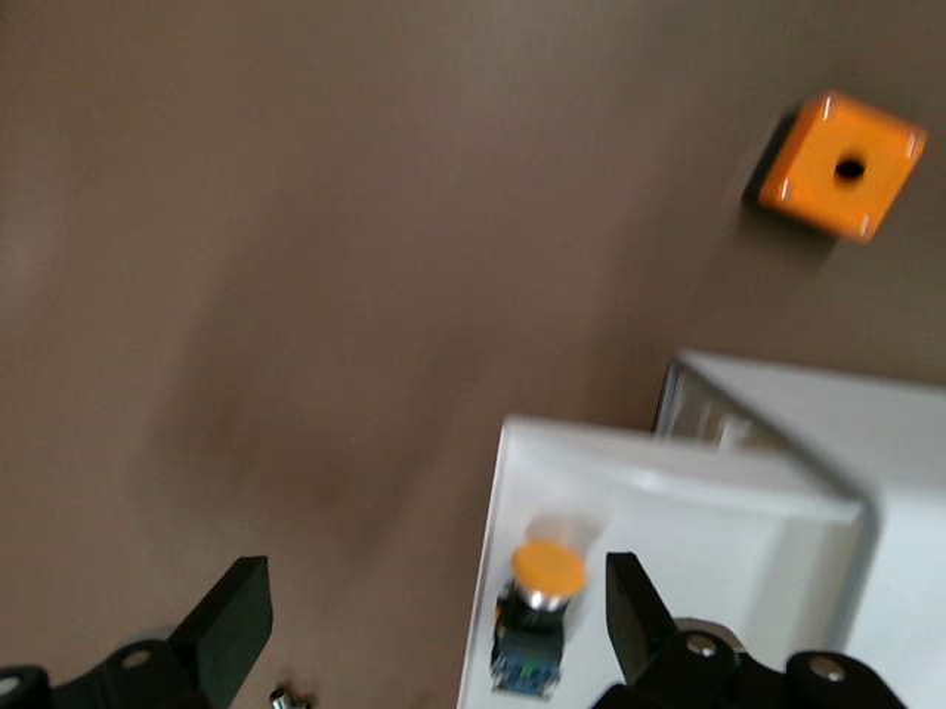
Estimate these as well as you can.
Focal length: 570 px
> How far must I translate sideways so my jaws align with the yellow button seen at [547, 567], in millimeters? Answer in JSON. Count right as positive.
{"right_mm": 48}
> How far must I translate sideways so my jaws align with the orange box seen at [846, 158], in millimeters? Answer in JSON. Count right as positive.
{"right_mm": 278}
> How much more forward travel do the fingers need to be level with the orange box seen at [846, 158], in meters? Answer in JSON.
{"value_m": 0.261}
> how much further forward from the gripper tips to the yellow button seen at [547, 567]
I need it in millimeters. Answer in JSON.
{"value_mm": 120}
